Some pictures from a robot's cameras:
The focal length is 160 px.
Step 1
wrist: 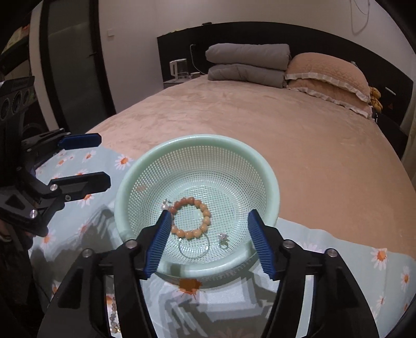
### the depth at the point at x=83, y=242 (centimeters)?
approx. 20.4 cm

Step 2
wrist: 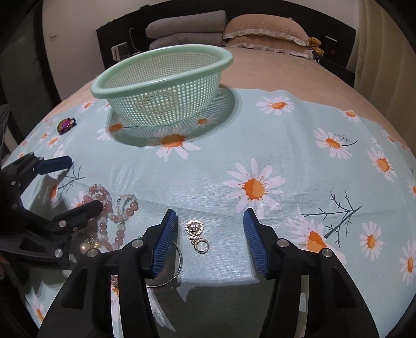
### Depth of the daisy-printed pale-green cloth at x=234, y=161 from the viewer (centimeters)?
approx. 15.0 cm

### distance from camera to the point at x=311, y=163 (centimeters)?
approx. 13.9 cm

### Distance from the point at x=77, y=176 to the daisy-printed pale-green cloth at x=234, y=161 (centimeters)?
approx. 18.6 cm

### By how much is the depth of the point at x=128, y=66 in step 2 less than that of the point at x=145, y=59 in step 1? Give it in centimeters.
131.8 cm

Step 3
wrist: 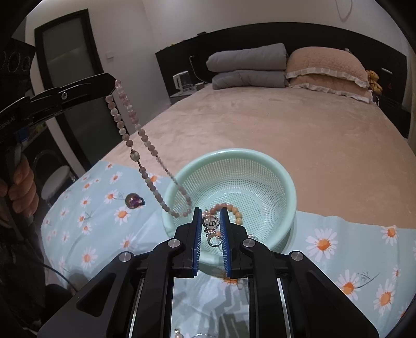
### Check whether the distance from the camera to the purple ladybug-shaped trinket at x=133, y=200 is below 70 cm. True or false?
true

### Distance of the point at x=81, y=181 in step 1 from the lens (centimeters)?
approx. 9.7 cm

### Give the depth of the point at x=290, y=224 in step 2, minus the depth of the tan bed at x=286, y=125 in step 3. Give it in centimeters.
-39.3 cm

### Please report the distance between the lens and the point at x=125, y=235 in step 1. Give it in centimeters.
approx. 15.1 cm

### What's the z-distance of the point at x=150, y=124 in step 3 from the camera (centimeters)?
approx. 84.7 cm

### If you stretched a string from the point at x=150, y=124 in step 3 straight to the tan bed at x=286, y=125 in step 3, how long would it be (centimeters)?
approx. 70.8 cm

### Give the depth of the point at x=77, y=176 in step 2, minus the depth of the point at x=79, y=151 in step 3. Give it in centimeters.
-111.7 cm

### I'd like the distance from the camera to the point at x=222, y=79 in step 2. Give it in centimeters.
approx. 29.8 cm

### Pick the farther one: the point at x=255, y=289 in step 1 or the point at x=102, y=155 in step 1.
the point at x=102, y=155 in step 1

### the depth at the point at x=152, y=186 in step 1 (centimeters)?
approx. 25.4 cm

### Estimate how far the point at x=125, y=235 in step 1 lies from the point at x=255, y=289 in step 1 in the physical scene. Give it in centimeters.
approx. 16.9 cm

